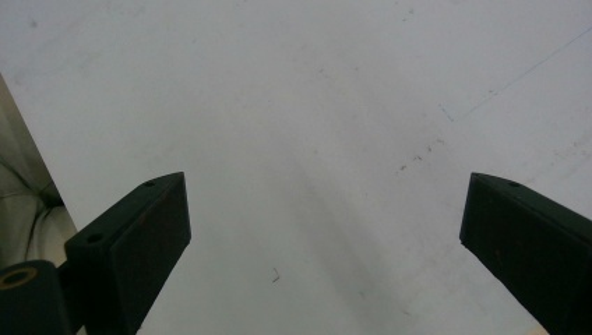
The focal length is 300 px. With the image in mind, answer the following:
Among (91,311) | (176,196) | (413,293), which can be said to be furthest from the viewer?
(413,293)

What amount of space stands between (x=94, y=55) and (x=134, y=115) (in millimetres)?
62

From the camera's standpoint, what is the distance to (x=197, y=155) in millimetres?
207

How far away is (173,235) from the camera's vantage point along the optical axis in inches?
3.36

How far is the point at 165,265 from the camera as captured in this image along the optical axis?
0.264 ft

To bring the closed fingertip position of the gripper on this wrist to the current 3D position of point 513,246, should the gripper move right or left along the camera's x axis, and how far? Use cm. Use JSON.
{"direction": "right", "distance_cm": 4.6}

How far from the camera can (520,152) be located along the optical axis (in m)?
0.19

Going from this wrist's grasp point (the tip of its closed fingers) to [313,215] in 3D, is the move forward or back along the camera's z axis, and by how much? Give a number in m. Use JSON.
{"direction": "forward", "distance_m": 0.081}

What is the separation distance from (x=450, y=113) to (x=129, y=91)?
22.5 centimetres

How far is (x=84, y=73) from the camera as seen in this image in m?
0.23

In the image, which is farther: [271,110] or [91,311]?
[271,110]

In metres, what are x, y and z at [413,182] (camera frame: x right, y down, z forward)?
(0.075, 0.009, 0.192)

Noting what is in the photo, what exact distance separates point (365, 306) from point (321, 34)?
183 mm

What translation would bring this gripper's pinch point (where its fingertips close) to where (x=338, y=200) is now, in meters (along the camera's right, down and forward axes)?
(0.019, 0.015, 0.082)

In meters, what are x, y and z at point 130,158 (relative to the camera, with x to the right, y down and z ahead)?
(-0.115, -0.006, 0.211)

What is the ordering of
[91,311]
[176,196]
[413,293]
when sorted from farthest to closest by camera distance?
[413,293], [176,196], [91,311]

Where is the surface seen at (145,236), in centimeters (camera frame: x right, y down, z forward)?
(-3.5, 1.6, 7.0)

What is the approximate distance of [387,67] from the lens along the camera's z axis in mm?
208

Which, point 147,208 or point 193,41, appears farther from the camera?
point 193,41

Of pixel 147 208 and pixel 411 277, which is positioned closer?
pixel 147 208

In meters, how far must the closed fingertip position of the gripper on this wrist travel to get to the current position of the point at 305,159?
0.09

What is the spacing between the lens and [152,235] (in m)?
0.07

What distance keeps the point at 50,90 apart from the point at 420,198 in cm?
27.6

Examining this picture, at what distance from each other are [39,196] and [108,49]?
26.9 centimetres

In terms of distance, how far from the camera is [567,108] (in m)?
0.19

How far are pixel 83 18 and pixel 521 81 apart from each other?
0.32 m

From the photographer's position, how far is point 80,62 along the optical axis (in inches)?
8.99
